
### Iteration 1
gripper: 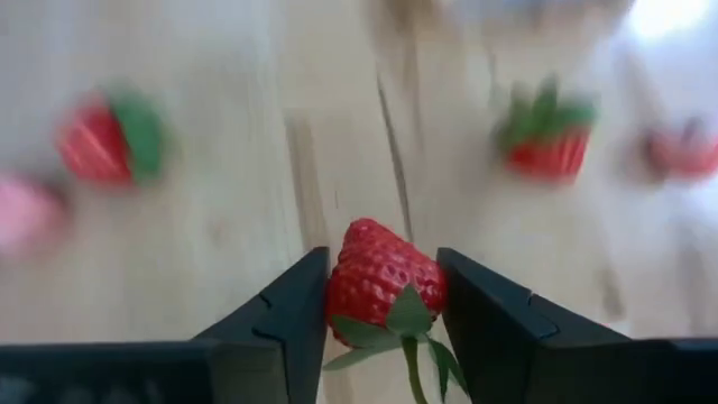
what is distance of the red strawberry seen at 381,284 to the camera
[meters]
The distance between the lens and the red strawberry seen at 381,284 is 0.084 m.
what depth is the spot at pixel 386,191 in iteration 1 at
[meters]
The distance between the lens and the spot at pixel 386,191 in iteration 1 is 0.151 m.
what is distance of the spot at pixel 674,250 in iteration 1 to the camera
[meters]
In camera coordinates, the spot at pixel 674,250 in iteration 1 has a depth of 0.156 m.

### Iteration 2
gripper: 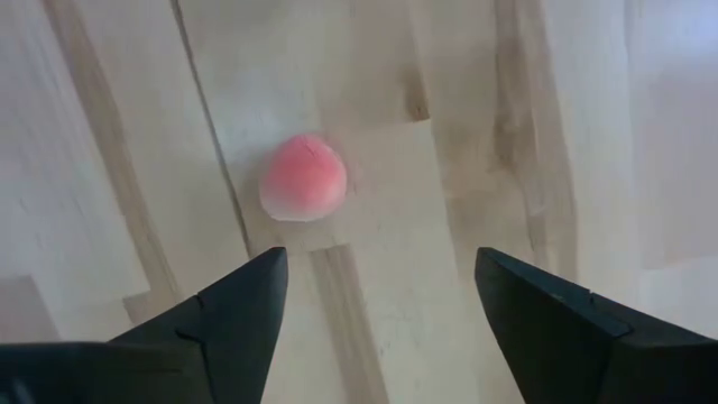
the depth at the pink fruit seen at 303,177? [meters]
Along the camera's viewing axis, the pink fruit seen at 303,177 is 0.144 m out.
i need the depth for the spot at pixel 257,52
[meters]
The camera sees the spot at pixel 257,52 at a depth of 0.139 m.
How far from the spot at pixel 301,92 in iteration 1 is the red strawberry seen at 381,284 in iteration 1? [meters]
distance from the red strawberry seen at 381,284 in iteration 1 to the spot at pixel 301,92 in iteration 1 is roughly 0.102 m

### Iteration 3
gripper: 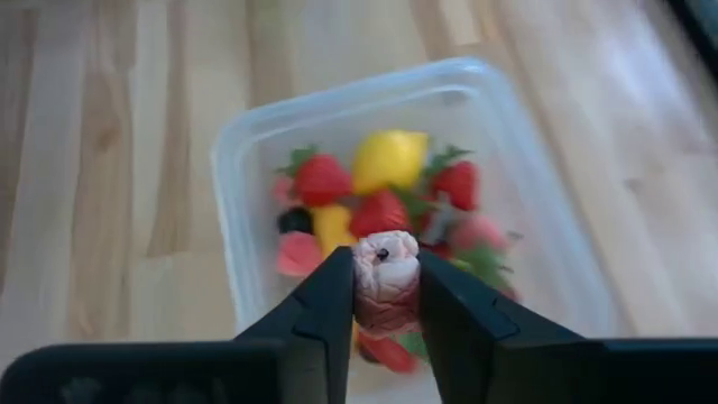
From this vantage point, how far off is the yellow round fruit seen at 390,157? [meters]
The yellow round fruit seen at 390,157 lies at roughly 0.224 m from the camera.
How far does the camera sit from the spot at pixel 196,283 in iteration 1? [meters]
The spot at pixel 196,283 in iteration 1 sits 0.141 m from the camera.
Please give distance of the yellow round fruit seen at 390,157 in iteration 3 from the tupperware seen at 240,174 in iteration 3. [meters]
The actual distance between the yellow round fruit seen at 390,157 in iteration 3 and the tupperware seen at 240,174 in iteration 3 is close to 0.089 m.
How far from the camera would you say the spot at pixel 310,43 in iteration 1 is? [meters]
Along the camera's viewing axis, the spot at pixel 310,43 in iteration 1 is 0.159 m out.
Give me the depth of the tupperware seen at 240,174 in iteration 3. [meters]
Measured from the camera, the tupperware seen at 240,174 in iteration 3 is 0.212 m away.
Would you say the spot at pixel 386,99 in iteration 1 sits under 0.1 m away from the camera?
No.
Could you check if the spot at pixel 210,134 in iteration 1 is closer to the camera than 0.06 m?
No.
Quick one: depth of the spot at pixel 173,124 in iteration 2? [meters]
The spot at pixel 173,124 in iteration 2 sits 0.143 m from the camera.
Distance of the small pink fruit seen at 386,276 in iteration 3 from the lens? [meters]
The estimated depth of the small pink fruit seen at 386,276 in iteration 3 from the camera is 0.094 m.
